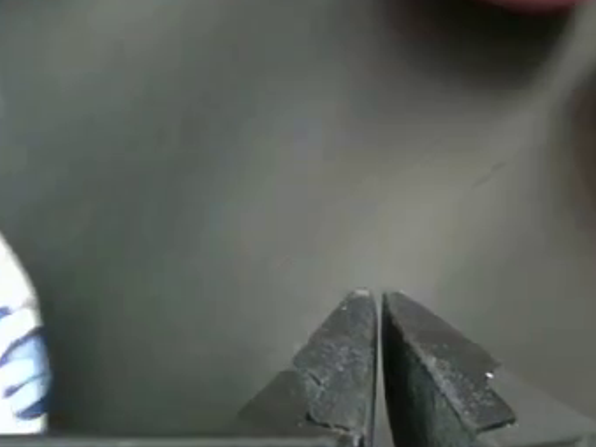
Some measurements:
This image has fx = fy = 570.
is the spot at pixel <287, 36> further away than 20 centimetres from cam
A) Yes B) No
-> A
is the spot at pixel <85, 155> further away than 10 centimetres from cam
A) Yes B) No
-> A
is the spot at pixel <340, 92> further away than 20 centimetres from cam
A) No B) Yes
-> B
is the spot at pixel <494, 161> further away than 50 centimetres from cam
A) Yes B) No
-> B
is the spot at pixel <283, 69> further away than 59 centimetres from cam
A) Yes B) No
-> B
